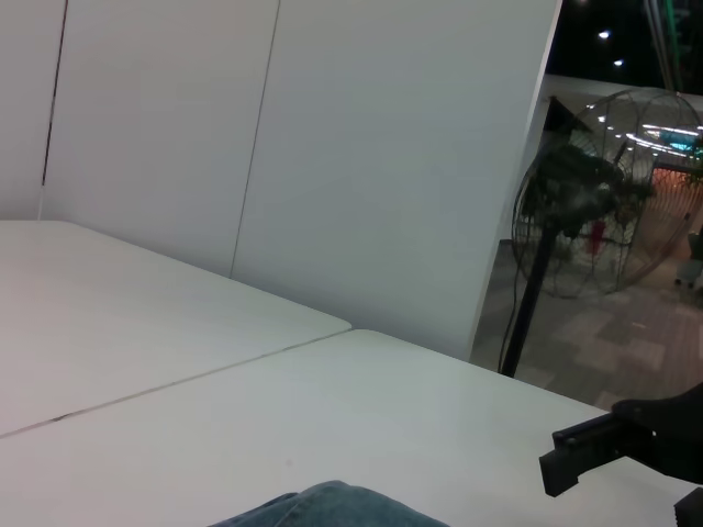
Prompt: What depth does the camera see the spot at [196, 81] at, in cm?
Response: I'd say 101.3 centimetres.

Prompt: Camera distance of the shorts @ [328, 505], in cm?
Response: Estimated at 38.9 centimetres.

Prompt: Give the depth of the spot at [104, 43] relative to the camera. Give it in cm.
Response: It's roughly 107.3 centimetres from the lens.

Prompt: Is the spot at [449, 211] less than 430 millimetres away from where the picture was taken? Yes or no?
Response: no

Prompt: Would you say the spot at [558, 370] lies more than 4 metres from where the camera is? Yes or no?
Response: no

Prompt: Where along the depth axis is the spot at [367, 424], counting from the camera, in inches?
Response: I'd estimate 22.5 inches.

